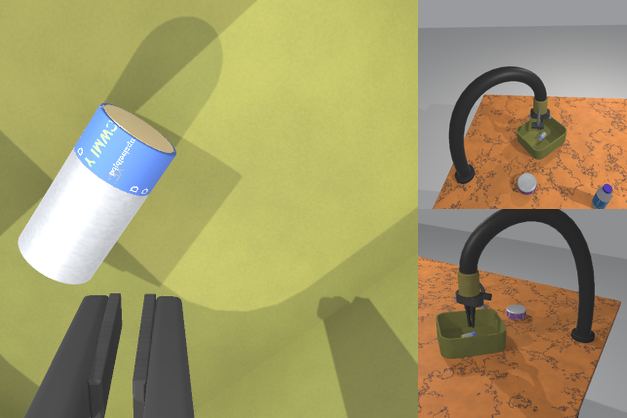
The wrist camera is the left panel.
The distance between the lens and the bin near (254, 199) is 15.8 cm.
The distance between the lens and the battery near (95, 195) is 12.7 cm.
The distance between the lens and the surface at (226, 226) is 16.1 cm.
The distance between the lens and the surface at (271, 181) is 15.6 cm.
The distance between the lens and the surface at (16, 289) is 16.5 cm.
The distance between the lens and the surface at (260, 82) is 14.3 cm.
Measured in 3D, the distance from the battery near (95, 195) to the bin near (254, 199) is 5.6 cm.
